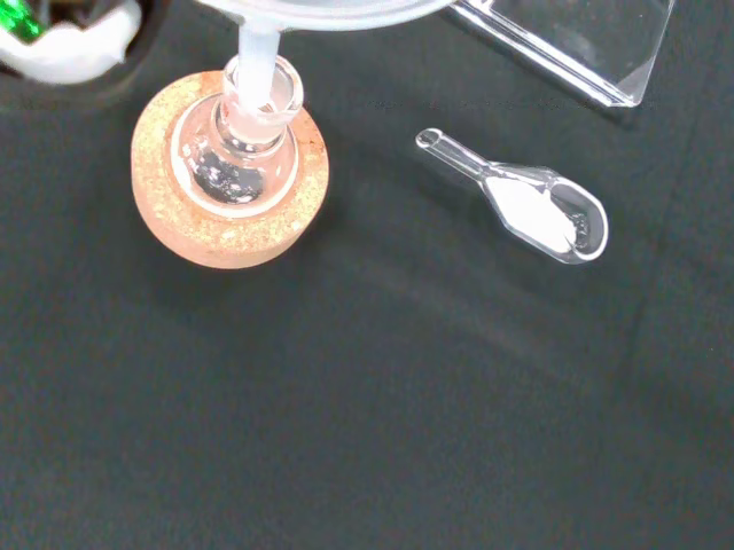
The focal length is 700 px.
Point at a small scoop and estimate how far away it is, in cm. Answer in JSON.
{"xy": [544, 209], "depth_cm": 34.8}
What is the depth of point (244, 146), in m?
0.260
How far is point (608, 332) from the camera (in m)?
0.359
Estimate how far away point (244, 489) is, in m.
0.286
